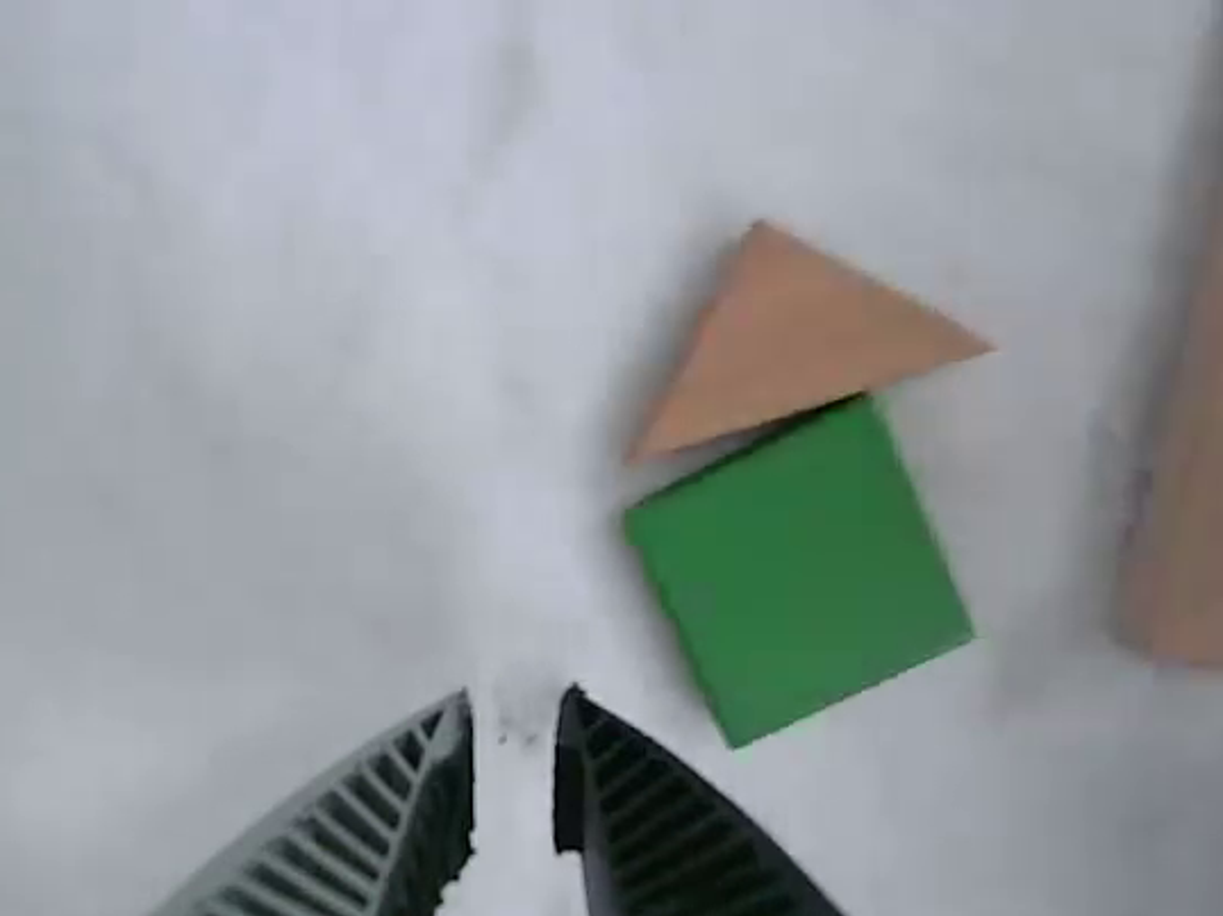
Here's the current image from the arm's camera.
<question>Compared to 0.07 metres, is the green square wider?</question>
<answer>no</answer>
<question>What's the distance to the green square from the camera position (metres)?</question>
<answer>0.128 metres</answer>
